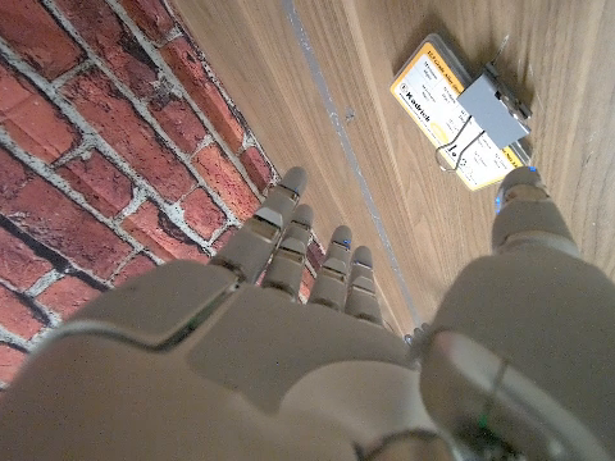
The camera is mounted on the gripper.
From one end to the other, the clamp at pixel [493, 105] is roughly 5.2 centimeters.
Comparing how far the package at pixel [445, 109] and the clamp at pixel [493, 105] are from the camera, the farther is the package.
